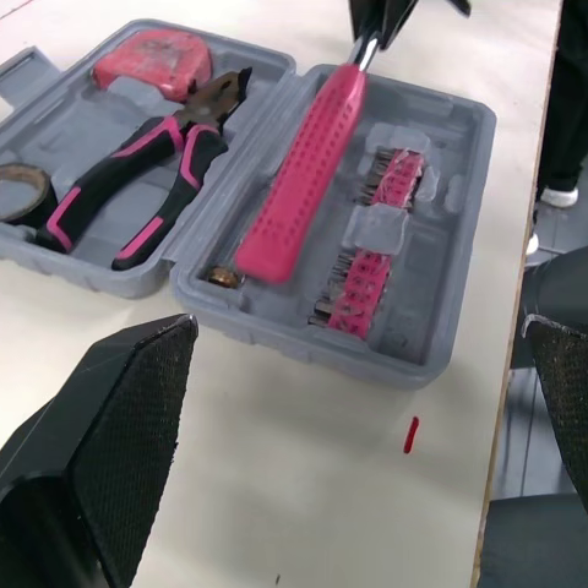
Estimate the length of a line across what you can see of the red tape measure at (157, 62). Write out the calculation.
True size ≈ 6.4 cm
Endpoints: (107, 53), (212, 72)
Size in the image = √((212 - 107)² + (72 - 53)²) = 107 px
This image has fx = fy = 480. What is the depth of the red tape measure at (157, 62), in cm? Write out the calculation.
Depth = focal length × true size / size in the image = 480 × 6.4 / 107 = 28.7 cm
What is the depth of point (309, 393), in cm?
19.5
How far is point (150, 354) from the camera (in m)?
0.076
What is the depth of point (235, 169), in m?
0.243
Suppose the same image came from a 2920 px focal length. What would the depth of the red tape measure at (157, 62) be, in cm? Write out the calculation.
Depth = focal length × true size / size in the image = 2920 × 6.4 / 107 = 174.7 cm
